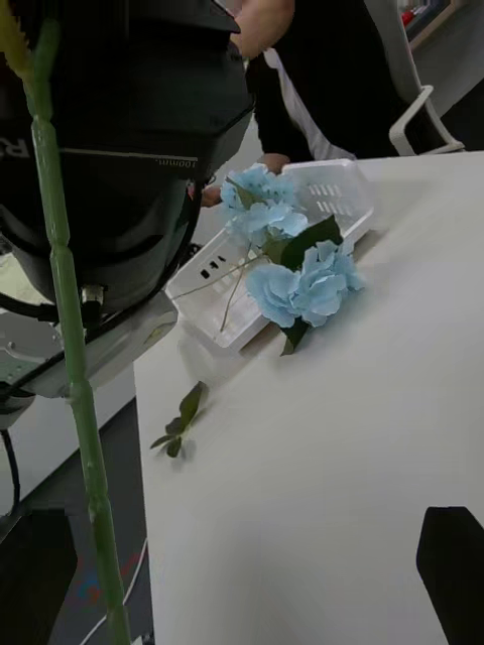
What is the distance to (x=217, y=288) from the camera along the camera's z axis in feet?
2.83

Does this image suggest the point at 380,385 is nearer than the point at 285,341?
Yes

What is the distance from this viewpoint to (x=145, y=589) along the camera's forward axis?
1496 millimetres

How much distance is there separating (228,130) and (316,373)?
418 mm

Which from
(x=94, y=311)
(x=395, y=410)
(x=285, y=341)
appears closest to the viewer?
(x=94, y=311)

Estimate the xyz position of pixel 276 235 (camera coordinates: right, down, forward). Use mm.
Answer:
(69, -154, 688)

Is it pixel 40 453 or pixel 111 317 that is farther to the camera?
pixel 40 453

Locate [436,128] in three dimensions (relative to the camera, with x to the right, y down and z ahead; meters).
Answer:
(0.611, -0.601, 1.204)

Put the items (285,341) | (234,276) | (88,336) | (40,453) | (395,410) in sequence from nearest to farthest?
1. (88,336)
2. (395,410)
3. (285,341)
4. (234,276)
5. (40,453)

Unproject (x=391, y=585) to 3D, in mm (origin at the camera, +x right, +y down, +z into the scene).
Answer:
(114, 193, 289)

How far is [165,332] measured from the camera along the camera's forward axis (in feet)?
0.98

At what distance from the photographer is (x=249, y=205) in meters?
0.70

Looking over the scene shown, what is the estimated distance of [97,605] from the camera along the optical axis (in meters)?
1.60

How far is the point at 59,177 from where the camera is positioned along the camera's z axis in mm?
108

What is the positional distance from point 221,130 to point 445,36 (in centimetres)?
304.9

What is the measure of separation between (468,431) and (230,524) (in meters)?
0.26

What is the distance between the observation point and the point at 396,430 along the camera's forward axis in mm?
375

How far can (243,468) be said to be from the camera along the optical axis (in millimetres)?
475

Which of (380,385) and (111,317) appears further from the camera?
(380,385)

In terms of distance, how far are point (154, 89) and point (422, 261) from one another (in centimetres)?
48.4

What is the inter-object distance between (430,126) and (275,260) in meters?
0.86

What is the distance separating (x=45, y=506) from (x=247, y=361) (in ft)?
8.28

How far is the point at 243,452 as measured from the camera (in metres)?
0.49
